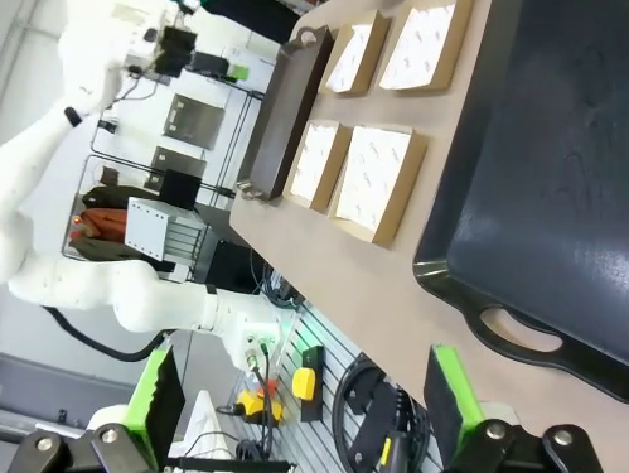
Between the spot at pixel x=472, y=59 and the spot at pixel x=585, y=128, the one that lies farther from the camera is the spot at pixel x=472, y=59.
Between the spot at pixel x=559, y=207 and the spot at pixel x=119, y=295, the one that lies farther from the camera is the spot at pixel x=119, y=295.
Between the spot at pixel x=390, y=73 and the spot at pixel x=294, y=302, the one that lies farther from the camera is the spot at pixel x=294, y=302.
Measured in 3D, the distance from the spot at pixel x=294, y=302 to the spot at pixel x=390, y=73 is 594 mm.
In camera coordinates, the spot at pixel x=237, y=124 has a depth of 4280 mm.
